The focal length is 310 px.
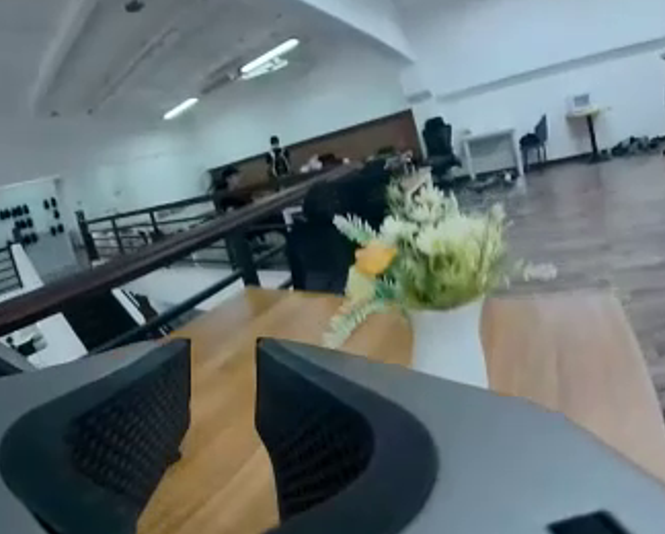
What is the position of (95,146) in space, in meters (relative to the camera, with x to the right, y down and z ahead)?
(-4.818, -2.320, 4.803)

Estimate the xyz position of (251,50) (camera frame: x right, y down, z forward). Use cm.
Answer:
(-122.0, -370.3, 437.7)

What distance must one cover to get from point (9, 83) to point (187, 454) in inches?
235.75

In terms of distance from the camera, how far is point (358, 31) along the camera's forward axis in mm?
2434

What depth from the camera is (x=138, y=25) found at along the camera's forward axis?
2.695 metres

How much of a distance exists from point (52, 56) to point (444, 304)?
520.4 cm

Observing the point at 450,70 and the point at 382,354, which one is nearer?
the point at 382,354

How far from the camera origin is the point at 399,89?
5.054 m

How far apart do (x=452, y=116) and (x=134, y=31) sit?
5.213m

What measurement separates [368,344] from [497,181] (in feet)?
16.286

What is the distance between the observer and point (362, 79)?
16.920 ft

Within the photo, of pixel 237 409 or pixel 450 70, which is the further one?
pixel 450 70

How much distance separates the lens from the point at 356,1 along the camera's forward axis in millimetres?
2500

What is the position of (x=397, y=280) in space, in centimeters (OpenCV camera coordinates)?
(6.1, 1.3, 30.9)

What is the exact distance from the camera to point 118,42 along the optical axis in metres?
2.837

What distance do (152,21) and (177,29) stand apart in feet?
1.272

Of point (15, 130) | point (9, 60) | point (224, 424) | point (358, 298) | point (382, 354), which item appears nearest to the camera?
point (358, 298)

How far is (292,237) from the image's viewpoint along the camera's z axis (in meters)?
1.129

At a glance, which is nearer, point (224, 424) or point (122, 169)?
point (224, 424)

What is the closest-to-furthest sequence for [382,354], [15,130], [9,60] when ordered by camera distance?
[382,354]
[9,60]
[15,130]

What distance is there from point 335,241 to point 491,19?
17.209 feet

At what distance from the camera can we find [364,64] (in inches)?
196.93

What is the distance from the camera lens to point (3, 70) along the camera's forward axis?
219.2 centimetres
